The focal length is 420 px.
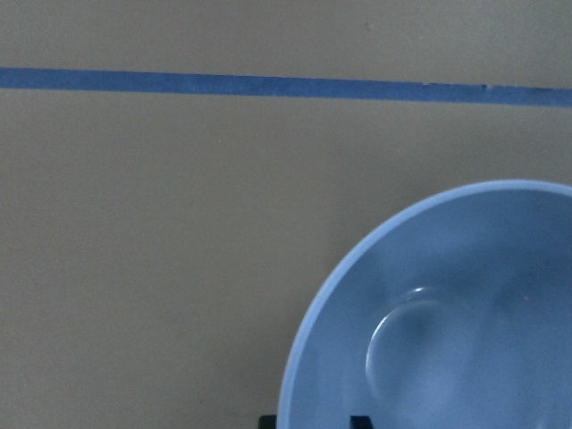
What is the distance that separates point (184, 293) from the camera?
18.8cm

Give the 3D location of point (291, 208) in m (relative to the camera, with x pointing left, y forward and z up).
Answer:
(-0.003, 0.194, 0.004)

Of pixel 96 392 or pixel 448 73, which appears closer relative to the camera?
pixel 96 392

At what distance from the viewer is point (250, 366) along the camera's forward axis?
0.188 metres

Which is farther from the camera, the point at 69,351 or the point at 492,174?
the point at 492,174

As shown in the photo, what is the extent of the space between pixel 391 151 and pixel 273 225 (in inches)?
2.64

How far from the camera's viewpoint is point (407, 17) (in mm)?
205

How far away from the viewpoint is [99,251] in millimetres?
186

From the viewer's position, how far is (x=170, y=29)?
0.643 ft

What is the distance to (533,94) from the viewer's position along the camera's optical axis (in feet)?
0.681

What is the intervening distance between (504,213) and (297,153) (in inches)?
3.65

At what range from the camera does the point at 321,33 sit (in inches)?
7.92

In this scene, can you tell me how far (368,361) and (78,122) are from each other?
17.0 cm

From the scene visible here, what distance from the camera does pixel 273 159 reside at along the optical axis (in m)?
0.195

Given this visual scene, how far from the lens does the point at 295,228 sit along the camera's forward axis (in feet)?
0.635

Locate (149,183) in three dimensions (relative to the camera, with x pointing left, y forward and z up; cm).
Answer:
(6.2, 19.0, 1.5)

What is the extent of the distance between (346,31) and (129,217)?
13.6 centimetres

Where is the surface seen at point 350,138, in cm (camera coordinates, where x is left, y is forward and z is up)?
(-3.1, 19.9, 3.7)

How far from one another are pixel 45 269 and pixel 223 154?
94mm
